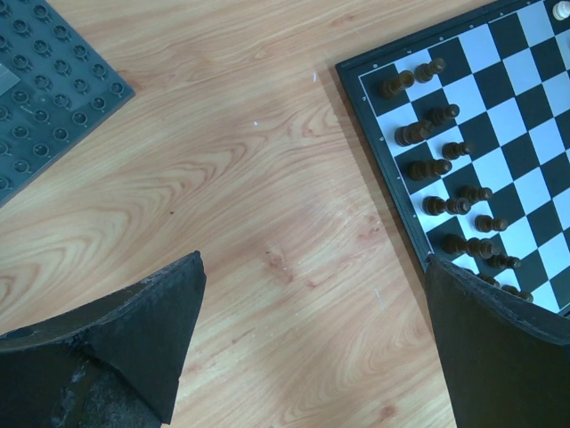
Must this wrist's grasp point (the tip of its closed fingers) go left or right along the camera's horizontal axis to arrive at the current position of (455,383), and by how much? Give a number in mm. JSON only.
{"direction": "right", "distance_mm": 41}

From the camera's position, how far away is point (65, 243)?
0.283 m

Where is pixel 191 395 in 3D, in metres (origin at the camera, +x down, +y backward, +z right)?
(0.141, -0.303, -0.072)

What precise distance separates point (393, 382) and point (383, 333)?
47 mm

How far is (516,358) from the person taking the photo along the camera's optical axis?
0.258ft

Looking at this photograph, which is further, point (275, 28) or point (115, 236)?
point (275, 28)

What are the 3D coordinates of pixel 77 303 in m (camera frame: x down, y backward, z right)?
(0.064, -0.286, -0.147)

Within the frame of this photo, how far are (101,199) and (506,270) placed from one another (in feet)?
1.146

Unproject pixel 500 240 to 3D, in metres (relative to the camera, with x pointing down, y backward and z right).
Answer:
(0.025, -0.341, 0.201)

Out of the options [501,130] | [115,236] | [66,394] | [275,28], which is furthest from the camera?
[501,130]

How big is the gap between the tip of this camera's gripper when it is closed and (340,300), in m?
0.193

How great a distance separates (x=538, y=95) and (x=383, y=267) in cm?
22.5

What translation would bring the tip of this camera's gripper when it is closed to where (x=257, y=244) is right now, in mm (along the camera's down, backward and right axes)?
(6, -164, -33)

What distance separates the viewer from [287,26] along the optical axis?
1.036 ft

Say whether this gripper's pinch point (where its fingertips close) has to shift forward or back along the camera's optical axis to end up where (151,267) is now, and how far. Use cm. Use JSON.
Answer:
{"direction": "forward", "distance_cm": 14.7}

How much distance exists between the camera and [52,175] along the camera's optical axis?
281 millimetres

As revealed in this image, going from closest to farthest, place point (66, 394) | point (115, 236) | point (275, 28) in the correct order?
point (66, 394)
point (115, 236)
point (275, 28)

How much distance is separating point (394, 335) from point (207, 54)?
0.935ft

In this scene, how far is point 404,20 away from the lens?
1.114 ft

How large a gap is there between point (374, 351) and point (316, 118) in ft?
0.691

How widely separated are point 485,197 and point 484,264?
7.0 cm

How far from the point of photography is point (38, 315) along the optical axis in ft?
0.919

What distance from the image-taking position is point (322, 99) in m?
0.323

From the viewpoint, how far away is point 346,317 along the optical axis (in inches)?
13.03

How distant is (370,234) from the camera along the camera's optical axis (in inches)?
13.18

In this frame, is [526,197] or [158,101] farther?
[526,197]

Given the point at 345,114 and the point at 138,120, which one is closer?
the point at 138,120
